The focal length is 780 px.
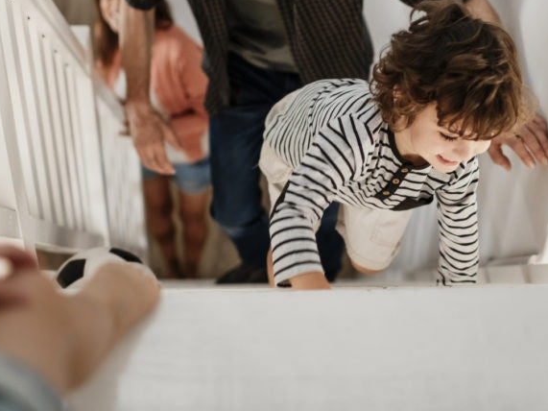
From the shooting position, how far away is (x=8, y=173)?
4.61 ft

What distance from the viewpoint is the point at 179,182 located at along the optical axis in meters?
2.77

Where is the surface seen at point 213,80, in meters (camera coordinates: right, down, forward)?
(-0.16, -0.33, 2.06)

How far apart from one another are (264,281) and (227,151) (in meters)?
0.51

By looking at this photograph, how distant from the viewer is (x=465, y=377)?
708mm

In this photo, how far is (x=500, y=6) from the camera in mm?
1794

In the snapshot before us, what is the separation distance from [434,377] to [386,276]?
210 cm

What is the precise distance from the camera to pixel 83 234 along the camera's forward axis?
223cm

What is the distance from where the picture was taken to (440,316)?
765 mm

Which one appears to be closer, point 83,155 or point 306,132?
point 306,132

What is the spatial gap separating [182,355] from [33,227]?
3.24 ft

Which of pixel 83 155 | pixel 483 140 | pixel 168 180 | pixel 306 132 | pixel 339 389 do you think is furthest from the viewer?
pixel 168 180

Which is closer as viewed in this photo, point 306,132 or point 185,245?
point 306,132

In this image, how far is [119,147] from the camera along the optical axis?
271 cm

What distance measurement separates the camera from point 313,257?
129 cm

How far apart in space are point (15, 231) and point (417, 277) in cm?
147

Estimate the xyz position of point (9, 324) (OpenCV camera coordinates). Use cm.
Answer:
(-20, 9, 61)

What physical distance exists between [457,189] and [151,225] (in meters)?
1.85

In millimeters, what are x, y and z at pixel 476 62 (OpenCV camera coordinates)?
(307, -216, 1171)

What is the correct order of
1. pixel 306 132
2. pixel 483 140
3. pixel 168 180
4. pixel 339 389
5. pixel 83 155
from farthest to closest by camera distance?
pixel 168 180 > pixel 83 155 > pixel 306 132 > pixel 483 140 > pixel 339 389

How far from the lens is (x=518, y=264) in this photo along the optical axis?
1695mm

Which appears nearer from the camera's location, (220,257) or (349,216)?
(349,216)

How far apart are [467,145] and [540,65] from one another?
17.2 inches
